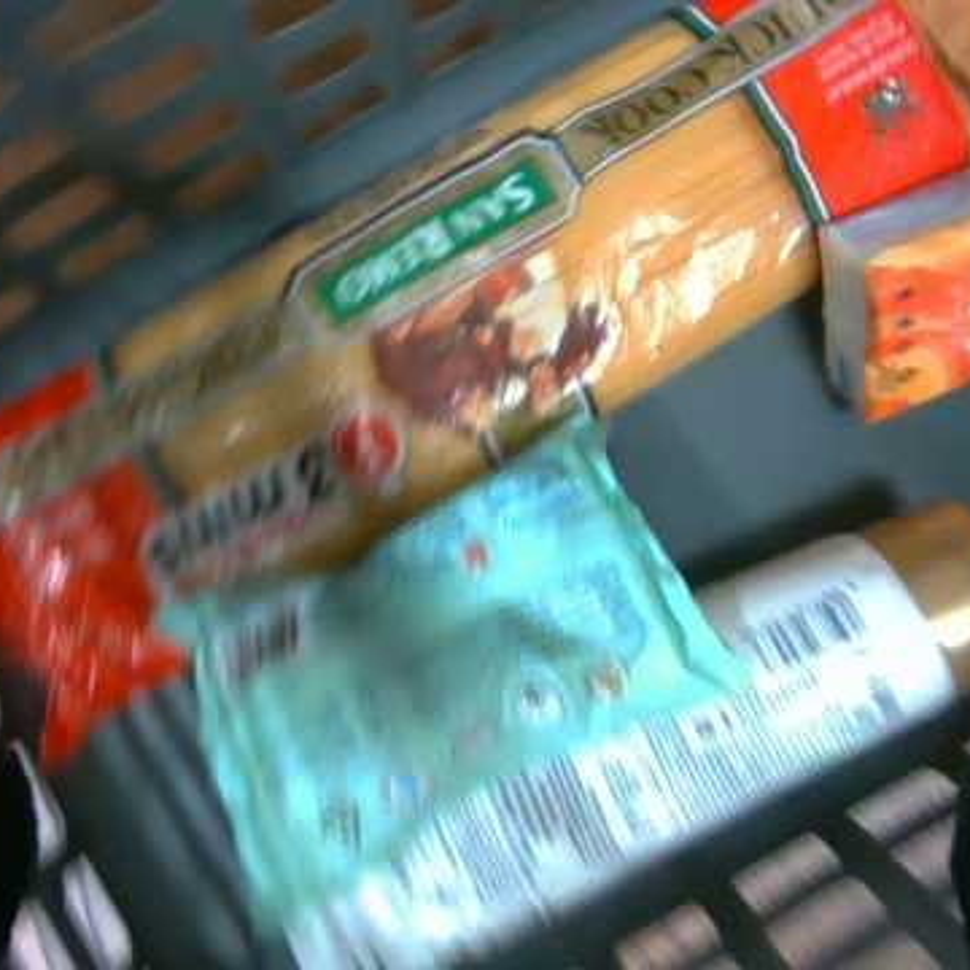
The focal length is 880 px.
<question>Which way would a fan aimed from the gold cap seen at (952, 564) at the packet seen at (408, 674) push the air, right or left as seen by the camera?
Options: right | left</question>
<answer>left</answer>
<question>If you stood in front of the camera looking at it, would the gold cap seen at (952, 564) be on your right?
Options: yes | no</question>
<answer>no</answer>
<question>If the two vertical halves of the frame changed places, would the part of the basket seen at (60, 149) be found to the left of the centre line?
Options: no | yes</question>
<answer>no</answer>
